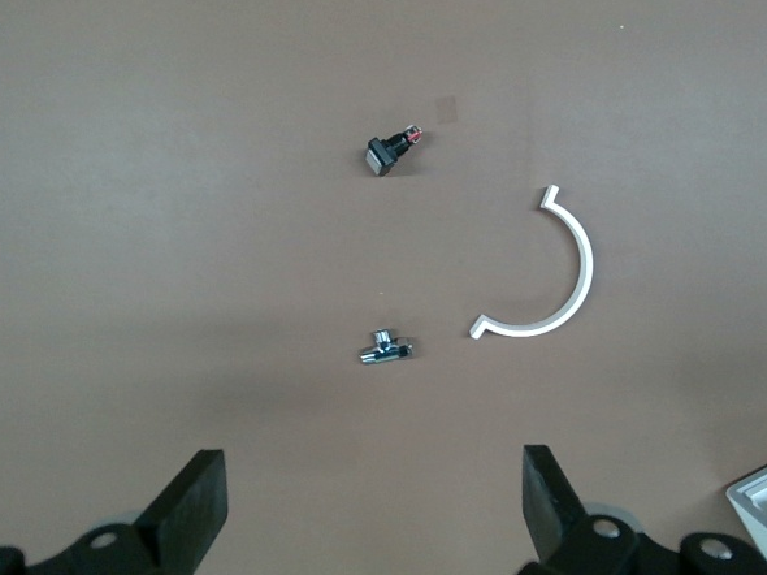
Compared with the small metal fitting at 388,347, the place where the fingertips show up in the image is lower.
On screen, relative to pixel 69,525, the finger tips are higher.
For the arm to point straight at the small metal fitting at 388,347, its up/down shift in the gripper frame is 0.067 m down.
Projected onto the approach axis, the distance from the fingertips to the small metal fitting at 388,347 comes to 0.417 m.
